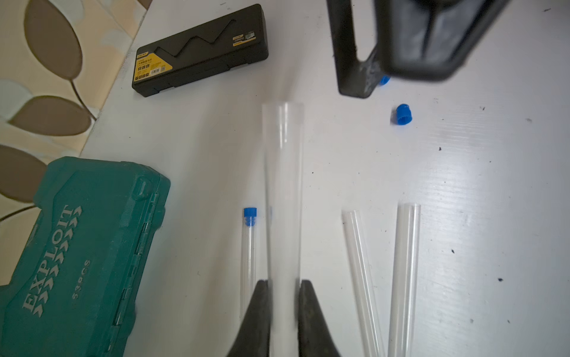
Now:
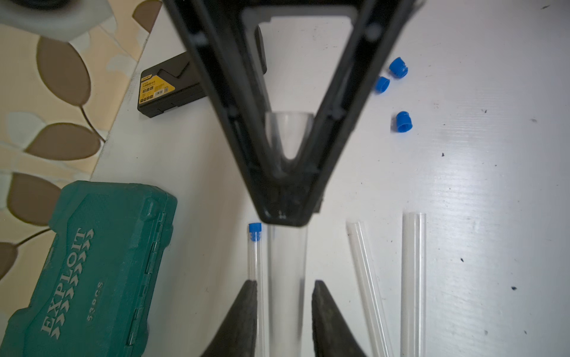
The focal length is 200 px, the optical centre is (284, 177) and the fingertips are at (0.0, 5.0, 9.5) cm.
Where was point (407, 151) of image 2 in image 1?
[406, 143]
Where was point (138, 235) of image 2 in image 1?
[129, 214]
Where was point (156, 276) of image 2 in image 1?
[146, 257]
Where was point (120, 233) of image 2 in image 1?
[110, 211]
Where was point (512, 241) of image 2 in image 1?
[502, 235]
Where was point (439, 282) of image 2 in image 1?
[430, 272]
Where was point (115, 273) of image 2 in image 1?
[104, 252]
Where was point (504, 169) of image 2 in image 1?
[498, 166]
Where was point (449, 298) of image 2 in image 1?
[438, 287]
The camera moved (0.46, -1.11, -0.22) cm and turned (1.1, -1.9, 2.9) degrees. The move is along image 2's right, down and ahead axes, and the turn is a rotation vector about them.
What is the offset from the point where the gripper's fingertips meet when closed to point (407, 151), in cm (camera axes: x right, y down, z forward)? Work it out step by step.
Same point in image 1: (406, 143)
Lens distortion: small, but non-square pixels can throw off triangulation
Depth ~ 23.3 cm
Right of the camera = (x - centre x) * depth / focal length = (407 - 284) * 23.3 / 200 = 14.3 cm
Down from the camera = (y - centre y) * depth / focal length = (151 - 177) * 23.3 / 200 = -3.0 cm
Offset = (right, down, depth) - fingertips = (14.3, -3.0, 23.3) - (0.0, 5.0, 9.5) = (14.3, -8.0, 13.8) cm
Between the fingers? no
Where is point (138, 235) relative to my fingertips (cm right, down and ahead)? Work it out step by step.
Same point in image 1: (129, 214)
Lens distortion: small, but non-square pixels can throw off triangulation
Depth ~ 24.4 cm
Right of the camera ~ -18.0 cm
Down from the camera ~ 6.6 cm
Offset = (right, down, depth) - fingertips = (-18.0, 6.6, 24.4) - (0.0, 5.0, 9.5) = (-18.0, 1.6, 14.9) cm
Between the fingers? no
